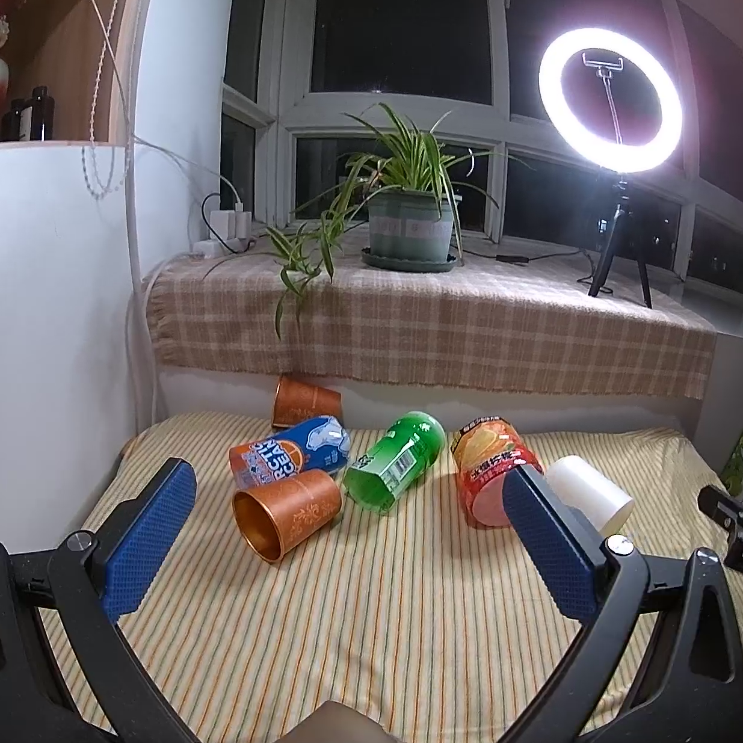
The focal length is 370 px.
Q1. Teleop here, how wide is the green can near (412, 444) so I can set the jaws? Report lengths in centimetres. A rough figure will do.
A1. ~5 centimetres

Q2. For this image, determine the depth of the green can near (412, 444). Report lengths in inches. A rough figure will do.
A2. ~15 inches

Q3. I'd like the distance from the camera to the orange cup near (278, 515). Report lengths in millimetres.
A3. ~279 millimetres

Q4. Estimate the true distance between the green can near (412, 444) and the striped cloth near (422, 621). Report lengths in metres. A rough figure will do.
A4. ~0.18 metres

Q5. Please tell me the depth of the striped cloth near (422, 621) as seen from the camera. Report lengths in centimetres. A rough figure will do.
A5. ~24 centimetres

